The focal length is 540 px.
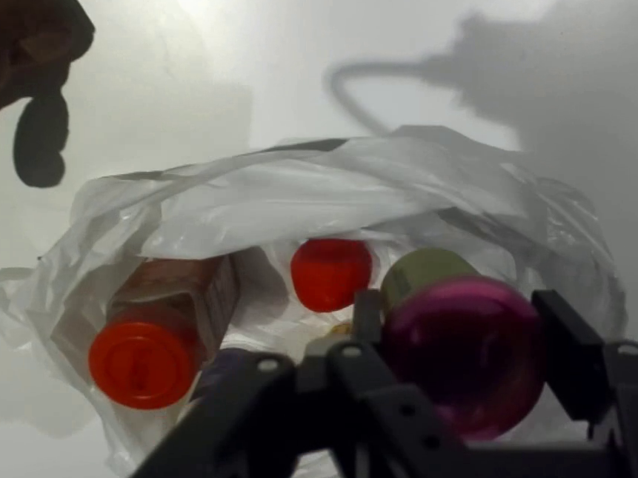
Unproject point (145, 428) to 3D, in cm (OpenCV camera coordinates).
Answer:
(-9.2, 10.1, 29.7)

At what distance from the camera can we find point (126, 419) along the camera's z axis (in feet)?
0.95

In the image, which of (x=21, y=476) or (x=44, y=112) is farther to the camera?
(x=21, y=476)

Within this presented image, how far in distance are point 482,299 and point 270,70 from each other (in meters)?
0.19

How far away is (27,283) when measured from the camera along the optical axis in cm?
26.5

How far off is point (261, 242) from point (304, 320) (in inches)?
3.46

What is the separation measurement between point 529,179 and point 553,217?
20 millimetres

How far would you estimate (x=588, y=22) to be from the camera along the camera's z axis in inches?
10.84

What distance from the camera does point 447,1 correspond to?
276 millimetres

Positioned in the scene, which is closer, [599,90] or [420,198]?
[420,198]

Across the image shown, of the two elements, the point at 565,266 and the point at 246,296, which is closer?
the point at 565,266

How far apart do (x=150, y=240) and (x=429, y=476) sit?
0.748 feet

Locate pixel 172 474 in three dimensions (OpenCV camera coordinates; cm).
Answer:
(-2.3, 3.8, 8.8)

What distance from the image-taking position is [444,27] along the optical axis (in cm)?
28.0

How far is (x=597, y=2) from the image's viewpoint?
0.27 meters

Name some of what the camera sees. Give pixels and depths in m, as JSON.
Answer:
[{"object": "pink lid", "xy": [467, 356], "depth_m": 0.150}]

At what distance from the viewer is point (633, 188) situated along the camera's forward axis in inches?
12.05

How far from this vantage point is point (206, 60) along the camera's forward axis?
292 mm
